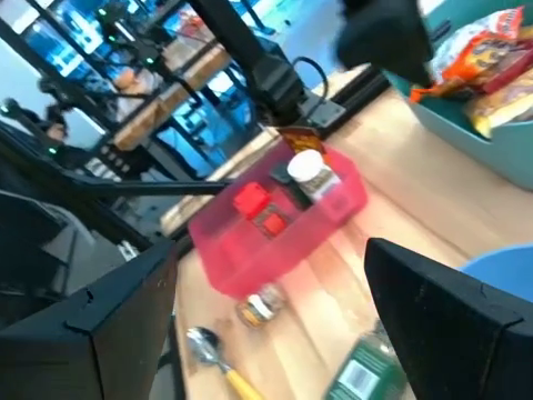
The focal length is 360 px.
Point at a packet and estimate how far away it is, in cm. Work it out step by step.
Location: (480, 43)
Edges: (453, 33), (480, 72)
Size in the image = √((480 − 453)² + (72 − 33)²) = 47 px
Real size ≈ 5.7 cm
Depth = focal length × real size / size in the image = 360 × 5.7 / 47 = 43.7 cm
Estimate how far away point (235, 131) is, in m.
2.731
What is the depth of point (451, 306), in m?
0.070
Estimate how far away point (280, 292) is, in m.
0.469
